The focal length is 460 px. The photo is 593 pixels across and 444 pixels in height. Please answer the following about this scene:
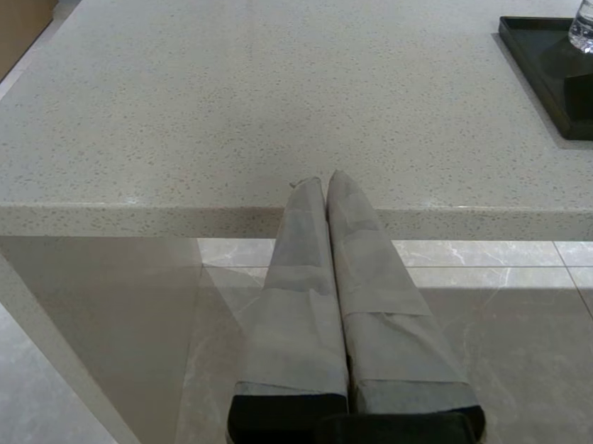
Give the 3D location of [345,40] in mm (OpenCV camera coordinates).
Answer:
(62, -233, 587)

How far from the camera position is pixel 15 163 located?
0.404 meters

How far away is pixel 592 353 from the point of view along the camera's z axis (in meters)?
1.226

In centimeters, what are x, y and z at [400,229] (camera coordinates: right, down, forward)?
(8.8, 0.6, 39.4)

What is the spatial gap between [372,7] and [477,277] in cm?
95.5

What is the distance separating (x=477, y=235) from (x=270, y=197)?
0.182 m

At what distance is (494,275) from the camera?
1375 mm

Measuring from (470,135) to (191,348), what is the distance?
0.991 metres

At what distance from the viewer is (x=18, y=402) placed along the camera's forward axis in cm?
114.7

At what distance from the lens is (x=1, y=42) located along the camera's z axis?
7.083ft

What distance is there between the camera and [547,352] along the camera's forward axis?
122.8 cm

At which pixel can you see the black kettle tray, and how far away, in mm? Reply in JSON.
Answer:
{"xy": [537, 72], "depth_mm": 504}

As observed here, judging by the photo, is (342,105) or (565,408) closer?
(342,105)

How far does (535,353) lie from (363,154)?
1060mm

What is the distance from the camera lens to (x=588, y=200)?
391 millimetres

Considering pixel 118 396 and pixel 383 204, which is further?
pixel 118 396

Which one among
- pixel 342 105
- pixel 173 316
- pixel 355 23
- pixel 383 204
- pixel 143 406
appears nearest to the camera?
pixel 383 204

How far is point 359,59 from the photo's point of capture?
0.550 meters
